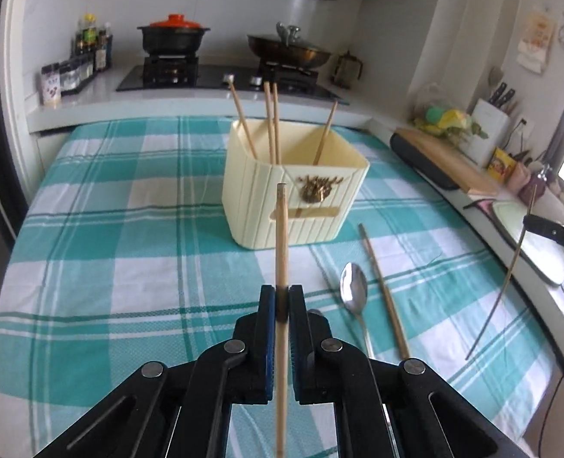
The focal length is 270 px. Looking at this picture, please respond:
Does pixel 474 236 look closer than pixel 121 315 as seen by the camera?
No

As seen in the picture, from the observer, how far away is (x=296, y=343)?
0.085 m

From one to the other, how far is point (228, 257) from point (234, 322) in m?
0.088

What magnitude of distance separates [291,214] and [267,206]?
3.5 centimetres

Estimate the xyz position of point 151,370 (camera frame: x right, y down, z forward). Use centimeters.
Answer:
(-3.9, 4.3, 6.5)

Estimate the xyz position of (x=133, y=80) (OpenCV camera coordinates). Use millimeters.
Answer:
(-452, -453, 631)

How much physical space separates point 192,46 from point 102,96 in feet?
1.160

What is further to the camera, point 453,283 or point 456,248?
point 456,248

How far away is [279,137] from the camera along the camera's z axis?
14.50 inches

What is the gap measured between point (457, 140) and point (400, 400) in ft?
3.584

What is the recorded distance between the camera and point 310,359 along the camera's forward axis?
3.07 inches

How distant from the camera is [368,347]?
0.268 m

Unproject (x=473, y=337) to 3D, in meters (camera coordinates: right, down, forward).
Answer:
(0.286, 0.163, 0.301)

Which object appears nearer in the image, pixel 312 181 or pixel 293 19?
pixel 312 181

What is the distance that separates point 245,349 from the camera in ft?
0.258

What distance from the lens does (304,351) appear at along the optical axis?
0.081 metres

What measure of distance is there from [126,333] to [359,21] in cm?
149.1

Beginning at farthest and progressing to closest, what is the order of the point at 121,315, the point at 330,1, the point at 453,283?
1. the point at 330,1
2. the point at 453,283
3. the point at 121,315

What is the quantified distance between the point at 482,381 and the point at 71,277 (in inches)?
21.40

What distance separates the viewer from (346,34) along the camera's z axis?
3.510ft

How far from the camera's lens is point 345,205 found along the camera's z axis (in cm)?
34.2

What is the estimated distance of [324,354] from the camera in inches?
3.08

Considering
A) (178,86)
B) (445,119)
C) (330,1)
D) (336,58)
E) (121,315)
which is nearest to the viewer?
(121,315)
